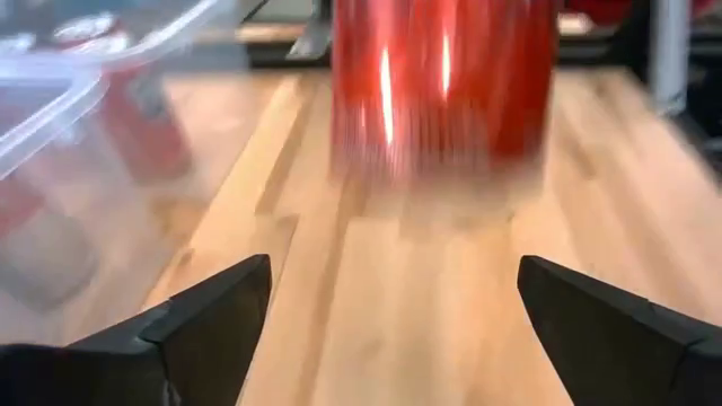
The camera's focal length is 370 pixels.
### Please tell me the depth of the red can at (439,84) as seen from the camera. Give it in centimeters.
9.5 cm

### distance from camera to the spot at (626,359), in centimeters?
6.9 cm

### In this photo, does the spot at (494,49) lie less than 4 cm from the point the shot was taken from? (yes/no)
no

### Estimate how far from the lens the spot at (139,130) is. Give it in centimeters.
24.5 cm

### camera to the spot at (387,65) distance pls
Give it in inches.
3.8 in

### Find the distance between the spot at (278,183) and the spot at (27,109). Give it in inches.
7.3 in

